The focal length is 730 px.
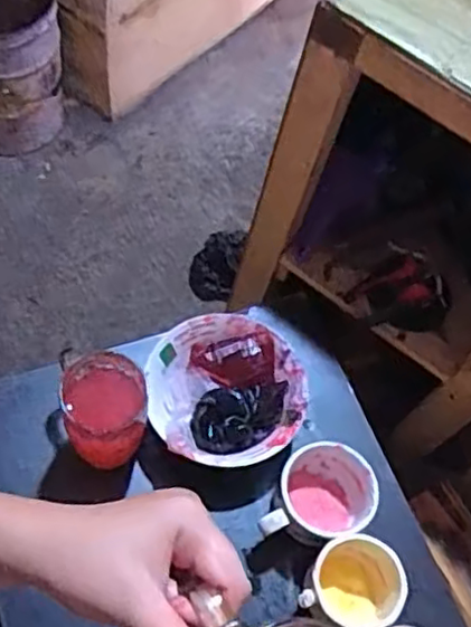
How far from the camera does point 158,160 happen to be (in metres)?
1.77

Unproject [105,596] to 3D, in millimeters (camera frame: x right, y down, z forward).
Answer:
(-59, 129, 324)

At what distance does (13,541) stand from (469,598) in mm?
620

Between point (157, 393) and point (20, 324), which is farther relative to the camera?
point (20, 324)

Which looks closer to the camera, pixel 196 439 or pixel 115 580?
pixel 115 580

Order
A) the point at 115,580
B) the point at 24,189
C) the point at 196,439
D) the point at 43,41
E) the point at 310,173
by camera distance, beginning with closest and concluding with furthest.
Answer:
the point at 115,580
the point at 196,439
the point at 310,173
the point at 43,41
the point at 24,189

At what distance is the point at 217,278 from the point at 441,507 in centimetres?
83.4

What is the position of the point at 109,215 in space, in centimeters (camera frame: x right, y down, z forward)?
(-30.1, -23.1, 171.5)

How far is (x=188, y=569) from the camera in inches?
13.69

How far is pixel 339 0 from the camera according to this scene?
59.1 centimetres

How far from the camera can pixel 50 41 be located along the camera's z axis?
1.53 metres

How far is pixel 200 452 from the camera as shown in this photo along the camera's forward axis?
66.0 centimetres

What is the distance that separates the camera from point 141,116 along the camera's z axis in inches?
70.50

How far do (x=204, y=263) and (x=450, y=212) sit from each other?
0.83m

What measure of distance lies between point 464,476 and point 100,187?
1.12 meters

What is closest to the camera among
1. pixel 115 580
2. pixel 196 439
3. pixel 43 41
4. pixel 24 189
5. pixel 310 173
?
pixel 115 580

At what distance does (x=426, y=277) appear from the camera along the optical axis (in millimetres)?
833

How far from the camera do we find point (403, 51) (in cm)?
58.6

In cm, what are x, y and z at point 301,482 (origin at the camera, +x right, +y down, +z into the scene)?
(6.3, 16.3, 70.0)

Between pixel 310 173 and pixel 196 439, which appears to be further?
pixel 310 173

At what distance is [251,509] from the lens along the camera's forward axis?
0.69 metres

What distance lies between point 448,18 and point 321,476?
0.42 metres

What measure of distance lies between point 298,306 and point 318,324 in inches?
1.47
